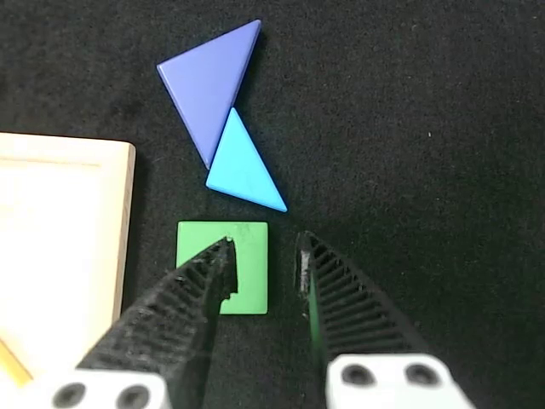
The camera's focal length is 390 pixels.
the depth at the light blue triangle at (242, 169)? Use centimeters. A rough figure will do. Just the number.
16

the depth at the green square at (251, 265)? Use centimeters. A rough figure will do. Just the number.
15

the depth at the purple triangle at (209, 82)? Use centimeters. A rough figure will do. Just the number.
16

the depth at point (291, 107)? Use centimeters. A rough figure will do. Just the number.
17

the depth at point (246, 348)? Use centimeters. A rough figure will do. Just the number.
16

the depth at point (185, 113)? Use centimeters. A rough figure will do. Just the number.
16

